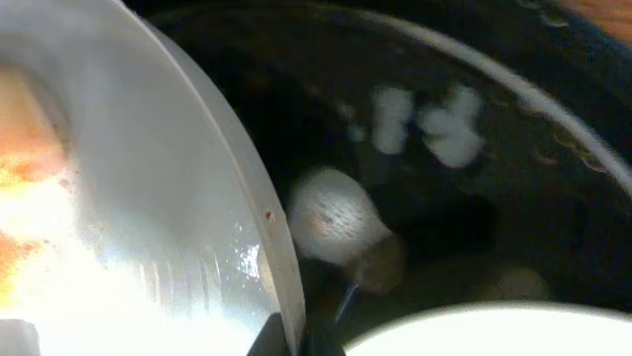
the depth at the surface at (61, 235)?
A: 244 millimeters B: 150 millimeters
B
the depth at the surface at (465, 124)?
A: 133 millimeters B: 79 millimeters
A
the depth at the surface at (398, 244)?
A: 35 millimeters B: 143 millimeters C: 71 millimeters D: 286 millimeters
B
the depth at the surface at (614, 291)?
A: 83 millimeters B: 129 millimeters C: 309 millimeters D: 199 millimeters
B
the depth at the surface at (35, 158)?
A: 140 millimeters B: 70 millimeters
A
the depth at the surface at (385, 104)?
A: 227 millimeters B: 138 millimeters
B
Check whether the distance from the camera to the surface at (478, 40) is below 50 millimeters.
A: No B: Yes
A
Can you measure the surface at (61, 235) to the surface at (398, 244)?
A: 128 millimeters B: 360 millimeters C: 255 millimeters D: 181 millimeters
A
